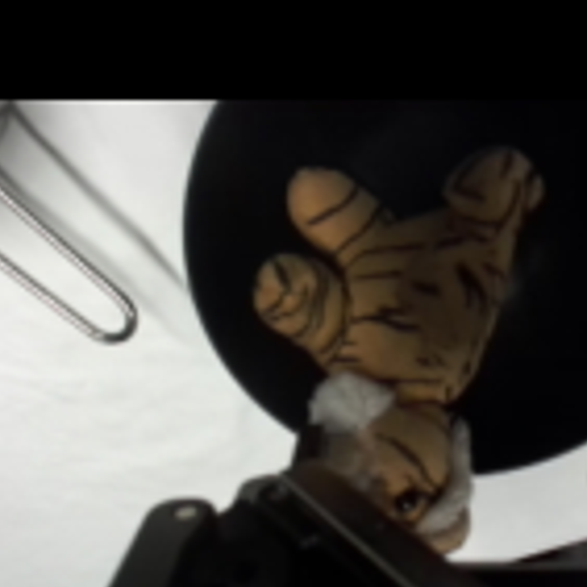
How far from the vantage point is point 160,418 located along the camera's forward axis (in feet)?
0.98

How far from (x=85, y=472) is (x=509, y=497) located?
0.27m

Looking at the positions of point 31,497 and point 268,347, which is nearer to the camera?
point 268,347

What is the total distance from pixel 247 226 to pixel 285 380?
61 millimetres

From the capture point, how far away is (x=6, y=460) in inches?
13.43

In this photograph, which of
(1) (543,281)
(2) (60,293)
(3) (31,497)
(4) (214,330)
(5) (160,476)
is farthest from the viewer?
(3) (31,497)

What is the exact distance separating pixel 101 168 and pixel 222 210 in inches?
3.48

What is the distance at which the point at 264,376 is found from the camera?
0.20 m

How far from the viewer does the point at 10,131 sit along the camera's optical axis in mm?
245

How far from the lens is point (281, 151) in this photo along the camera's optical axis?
0.634ft

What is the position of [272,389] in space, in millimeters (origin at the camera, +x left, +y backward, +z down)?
(8, -198, 38)

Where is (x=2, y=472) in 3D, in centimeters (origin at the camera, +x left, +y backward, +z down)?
(19.1, -34.7, 12.0)

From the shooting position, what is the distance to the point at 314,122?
199 millimetres

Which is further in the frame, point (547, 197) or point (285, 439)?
point (285, 439)

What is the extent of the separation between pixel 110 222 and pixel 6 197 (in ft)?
0.17

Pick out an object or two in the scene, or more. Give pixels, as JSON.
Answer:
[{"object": "tiger", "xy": [385, 314]}]

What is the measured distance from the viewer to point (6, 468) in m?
0.34

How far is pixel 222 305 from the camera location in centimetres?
18.9
